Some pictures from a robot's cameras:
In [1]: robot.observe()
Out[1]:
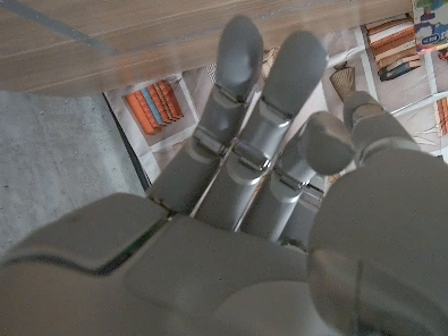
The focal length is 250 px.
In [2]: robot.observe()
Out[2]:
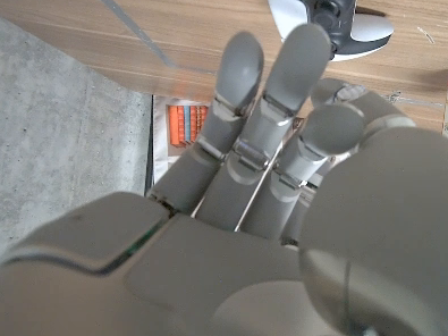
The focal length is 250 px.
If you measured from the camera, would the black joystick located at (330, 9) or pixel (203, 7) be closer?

The black joystick located at (330, 9), I think.

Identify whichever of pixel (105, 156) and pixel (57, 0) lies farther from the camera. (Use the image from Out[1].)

Probably pixel (105, 156).

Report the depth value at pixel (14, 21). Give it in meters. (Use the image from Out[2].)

That's 0.477 meters.

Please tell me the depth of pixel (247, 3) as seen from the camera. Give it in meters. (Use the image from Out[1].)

Somewhere near 0.378 meters.

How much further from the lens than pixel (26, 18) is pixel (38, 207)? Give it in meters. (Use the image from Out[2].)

by 0.127 meters

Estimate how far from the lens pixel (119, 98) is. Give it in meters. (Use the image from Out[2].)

It's 0.752 meters away.

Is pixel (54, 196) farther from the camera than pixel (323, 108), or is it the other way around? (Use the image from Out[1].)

Pixel (323, 108) is further.

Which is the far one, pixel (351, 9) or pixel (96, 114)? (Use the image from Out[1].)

Pixel (96, 114) is more distant.

